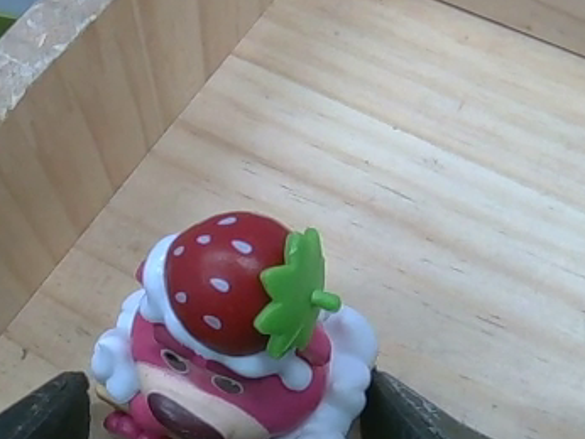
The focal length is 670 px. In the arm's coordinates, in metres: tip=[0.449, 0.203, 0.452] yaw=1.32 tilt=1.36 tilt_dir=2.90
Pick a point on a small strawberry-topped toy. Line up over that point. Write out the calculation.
Small strawberry-topped toy: pixel (232, 365)
Where the gripper would land: (222, 378)
Offset right in the image ≈ 0.005 m
Offset up in the image ≈ -0.015 m
Image right, in the arm's axes = (cos(yaw), sin(yaw)) = (cos(1.32), sin(1.32)) = (0.248, 0.969)
Image up, in the arm's axes = (-sin(yaw), cos(yaw)) = (-0.969, 0.248)
Move = offset right × image right + offset up × image up = 0.005 × (0.248, 0.969) + (-0.015) × (-0.969, 0.248) = (0.016, 0.001) m
Target = tip + move = (0.449, 0.203) + (0.016, 0.001) = (0.465, 0.204) m
Distance to move = √(0.016² + 0.001²) = 0.016 m
Lined up before the move (within 0.02 m)? 0.016 < 0.02, so yes
